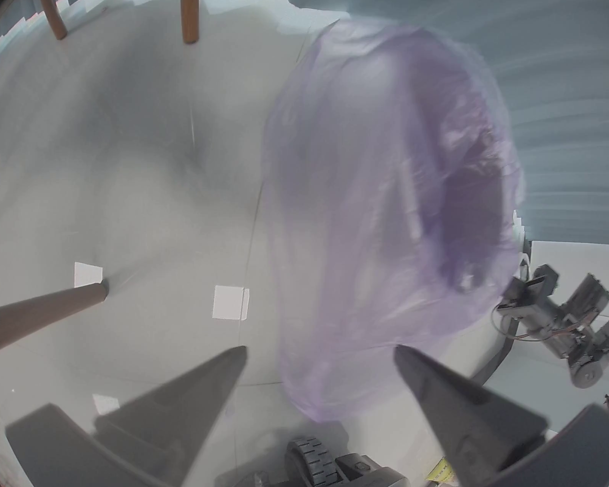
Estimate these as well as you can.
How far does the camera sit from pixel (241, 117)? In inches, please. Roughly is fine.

11 in.

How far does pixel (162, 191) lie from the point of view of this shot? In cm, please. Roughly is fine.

25 cm.

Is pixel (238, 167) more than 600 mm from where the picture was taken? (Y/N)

N.

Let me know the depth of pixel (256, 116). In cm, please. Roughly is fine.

29 cm.

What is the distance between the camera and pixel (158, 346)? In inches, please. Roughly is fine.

9 in.

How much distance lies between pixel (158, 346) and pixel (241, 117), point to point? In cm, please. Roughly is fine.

37 cm.

